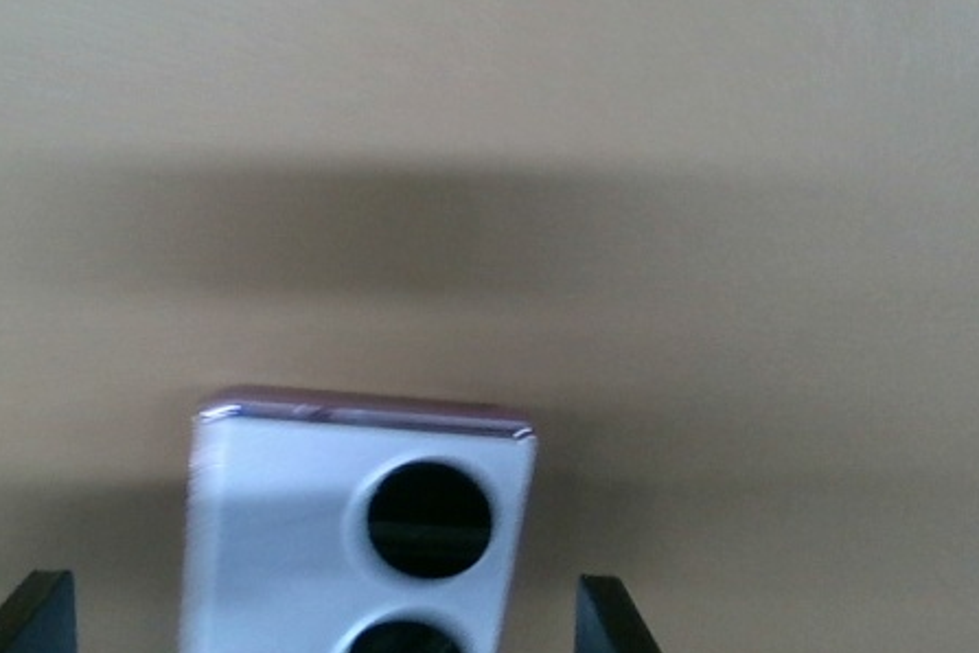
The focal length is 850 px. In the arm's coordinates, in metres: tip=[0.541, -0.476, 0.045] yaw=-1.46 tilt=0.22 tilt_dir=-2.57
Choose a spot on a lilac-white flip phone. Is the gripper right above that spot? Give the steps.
Lilac-white flip phone: pixel (353, 570)
Spot straight below the gripper: (322, 513)
Gap right in the picture ~ 0.006 m
Gap up in the picture ~ -0.015 m
Picture right, in the arm's axes = (cos(yaw), sin(yaw)) = (cos(-1.46), sin(-1.46)) = (0.111, -0.994)
Picture up, in the arm's axes = (-sin(yaw), cos(yaw)) = (0.994, 0.111)
Move = gap right * picture right + gap up * picture up = 0.006 * (0.111, -0.994) + (-0.015) * (0.994, 0.111) = (-0.014, -0.008) m
Goal = tip + move = (0.541, -0.476) + (-0.014, -0.008) = (0.527, -0.484) m
Distance to move = sqrt((-0.014)**2 + (-0.008)**2) = 0.016 m
Lined up (within 0.02 m)? 0.016 < 0.02, so yes
